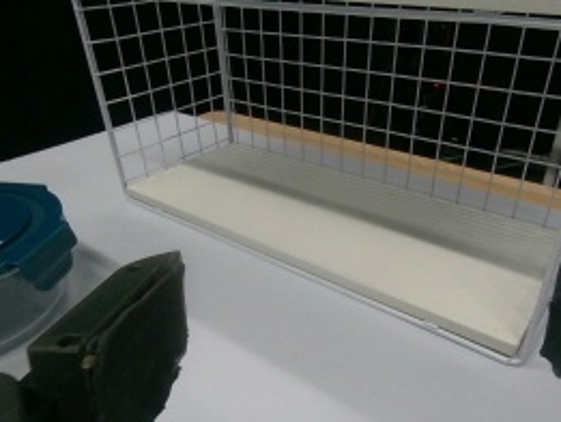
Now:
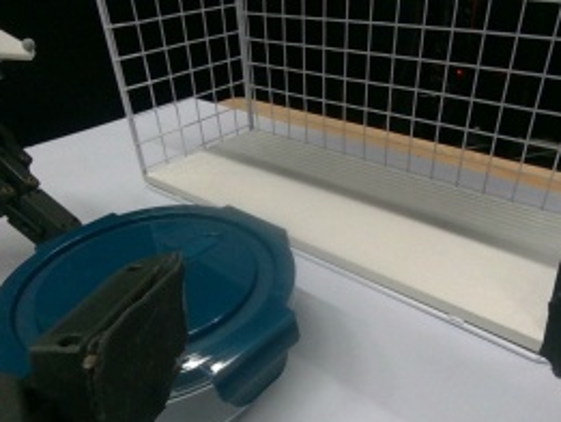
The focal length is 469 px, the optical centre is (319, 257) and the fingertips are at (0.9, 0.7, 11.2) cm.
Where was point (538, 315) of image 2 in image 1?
[510, 320]
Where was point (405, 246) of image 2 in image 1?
[381, 255]
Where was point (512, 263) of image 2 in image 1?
[484, 270]
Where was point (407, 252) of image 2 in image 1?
[383, 261]
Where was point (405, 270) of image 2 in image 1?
[381, 278]
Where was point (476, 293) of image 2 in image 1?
[450, 300]
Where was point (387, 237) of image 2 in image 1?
[364, 247]
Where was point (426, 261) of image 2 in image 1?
[402, 269]
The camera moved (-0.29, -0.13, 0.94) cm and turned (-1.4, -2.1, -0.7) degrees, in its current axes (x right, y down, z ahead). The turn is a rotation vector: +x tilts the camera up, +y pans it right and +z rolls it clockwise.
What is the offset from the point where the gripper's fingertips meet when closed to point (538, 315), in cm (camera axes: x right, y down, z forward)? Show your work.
Match in image 1: (510, 320)
Lens distortion: small
With the camera's turn undone = (510, 320) rotated by (1.4, 2.1, 0.7) degrees = (529, 312)
Parallax in x = 529 - 538 = -9 px, too small to triangulate
Depth ~ 29.0 cm
Right of the camera = (x - centre x) * depth / focal length = (538 - 319) * 29.0 / 469 = 13.5 cm
Down from the camera = (y - centre y) * depth / focal length = (315 - 257) * 29.0 / 469 = 3.6 cm
Offset = (right, down, depth) - fingertips = (13.5, 3.6, 29.0) - (0.9, 0.7, 11.2) = (12.6, 2.9, 17.8) cm
Between the fingers? no
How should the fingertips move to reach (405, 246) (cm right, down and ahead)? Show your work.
Match in image 1: (381, 255)
Lens distortion: small
With the camera's turn undone = (381, 255) rotated by (1.4, 2.1, 0.7) degrees = (399, 244)
Parallax in x = 399 - 405 = -6 px, too small to triangulate
Depth ~ 35.4 cm
Right of the camera = (x - centre x) * depth / focal length = (405 - 319) * 35.4 / 469 = 6.5 cm
Down from the camera = (y - centre y) * depth / focal length = (246 - 257) * 35.4 / 469 = -0.8 cm
Offset = (right, down, depth) - fingertips = (6.5, -0.8, 35.4) - (0.9, 0.7, 11.2) = (5.6, -1.5, 24.2) cm
Between the fingers? no
